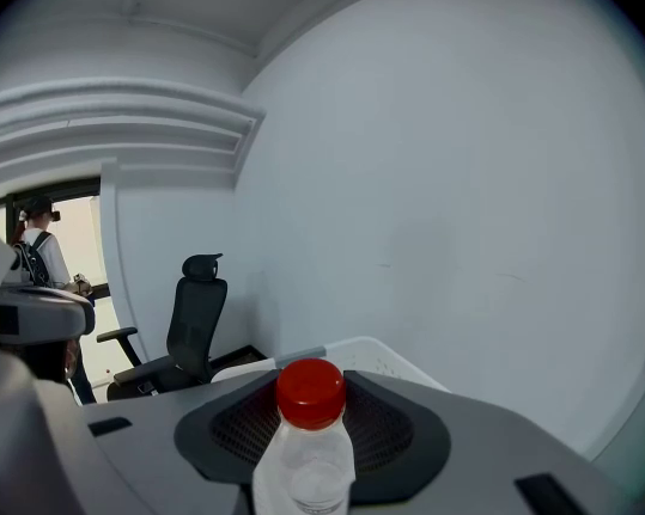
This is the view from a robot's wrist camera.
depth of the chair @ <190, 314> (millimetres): 894
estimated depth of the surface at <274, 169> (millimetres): 1127
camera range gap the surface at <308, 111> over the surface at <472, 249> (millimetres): 377
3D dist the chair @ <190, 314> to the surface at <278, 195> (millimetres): 911
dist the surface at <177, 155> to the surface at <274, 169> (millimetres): 904
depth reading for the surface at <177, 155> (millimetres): 1164
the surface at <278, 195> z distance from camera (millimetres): 1124
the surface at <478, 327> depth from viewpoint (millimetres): 509
